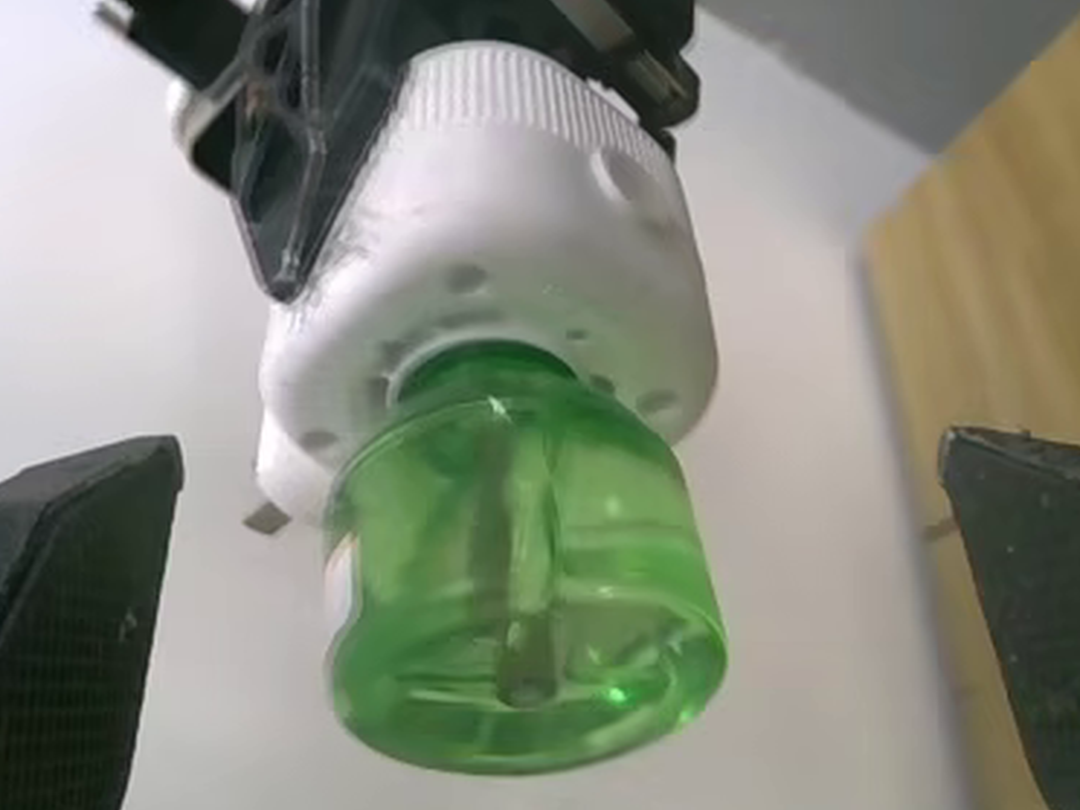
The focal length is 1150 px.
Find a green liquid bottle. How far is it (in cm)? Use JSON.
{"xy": [532, 593], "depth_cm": 10.6}
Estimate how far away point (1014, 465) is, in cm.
9.1
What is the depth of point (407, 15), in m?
0.152
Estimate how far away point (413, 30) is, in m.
0.152
